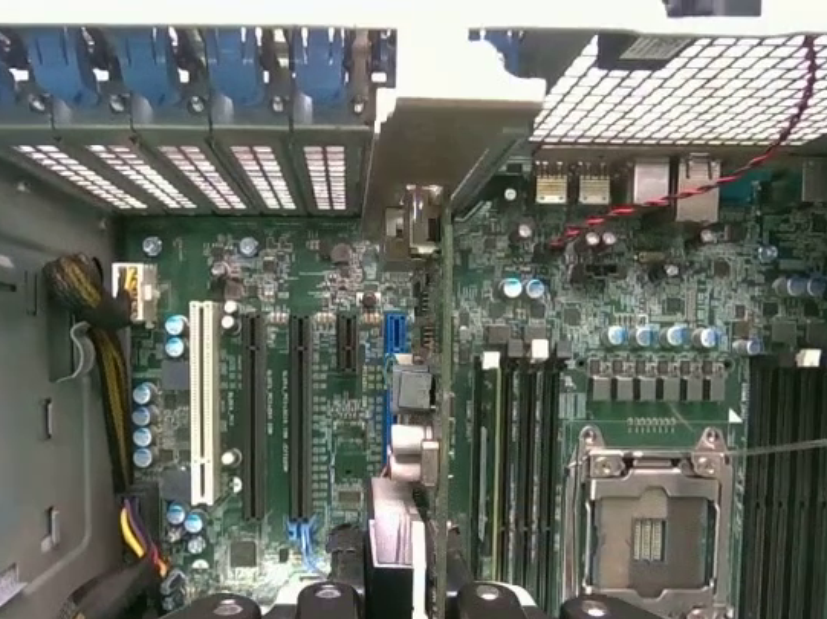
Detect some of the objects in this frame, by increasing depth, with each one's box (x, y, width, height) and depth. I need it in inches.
- blue plastic latch: [107, 28, 75, 79]; 5.4 in
- blue plastic latch: [469, 29, 52, 47]; 5.4 in
- blue plastic latch: [203, 29, 61, 78]; 5.4 in
- blue plastic latch: [292, 29, 53, 76]; 5.4 in
- blue plastic latch: [24, 28, 75, 79]; 5.4 in
- white PCI slot: [190, 301, 30, 205]; 9.8 in
- black RAM slot: [336, 313, 23, 61]; 10.0 in
- black PCIe slot: [289, 315, 23, 205]; 10.1 in
- black PCIe slot: [240, 313, 28, 207]; 10.1 in
- black RAM slot: [512, 361, 26, 226]; 10.3 in
- black PCIe slot: [468, 356, 17, 220]; 10.4 in
- black PCIe slot: [492, 359, 26, 222]; 10.4 in
- black PCIe slot: [535, 359, 24, 254]; 10.4 in

